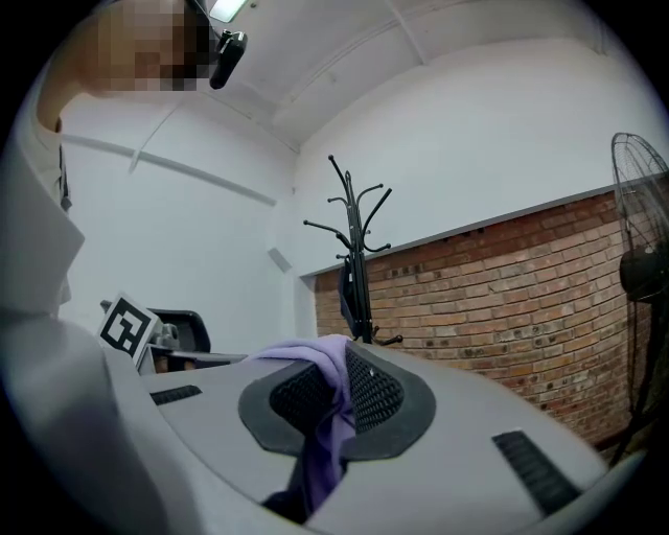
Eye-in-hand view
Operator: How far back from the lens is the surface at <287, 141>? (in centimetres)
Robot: 156.5cm.
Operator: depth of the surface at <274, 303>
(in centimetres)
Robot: 118.4cm.
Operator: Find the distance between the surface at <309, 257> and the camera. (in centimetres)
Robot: 120.8cm.
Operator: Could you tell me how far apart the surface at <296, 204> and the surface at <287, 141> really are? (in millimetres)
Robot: 915mm.
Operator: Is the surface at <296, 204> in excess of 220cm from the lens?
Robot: No.
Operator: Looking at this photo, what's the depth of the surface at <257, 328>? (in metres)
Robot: 1.030m.
